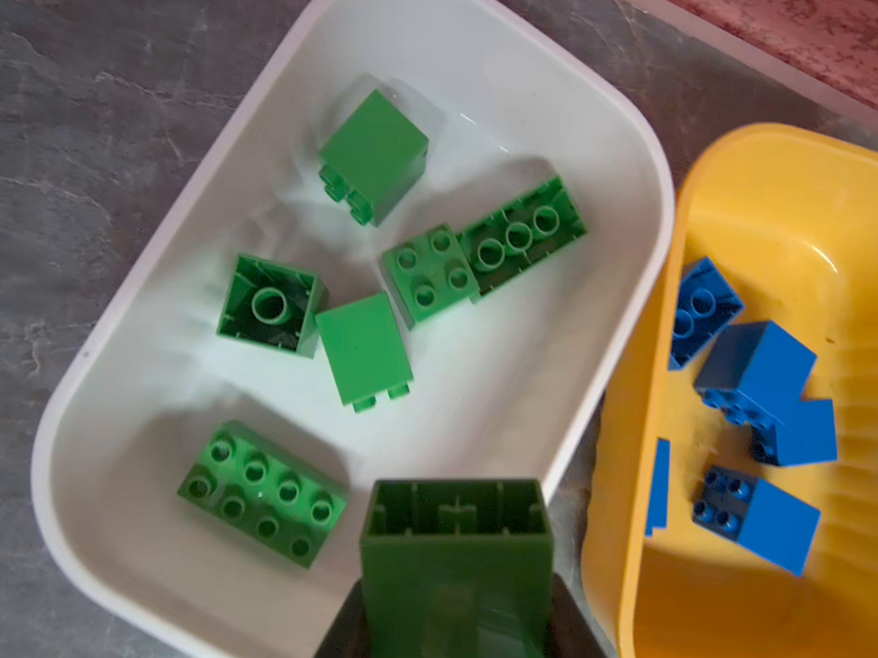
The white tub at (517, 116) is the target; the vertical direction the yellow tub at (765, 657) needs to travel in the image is up.
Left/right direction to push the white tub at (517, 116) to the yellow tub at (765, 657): right.
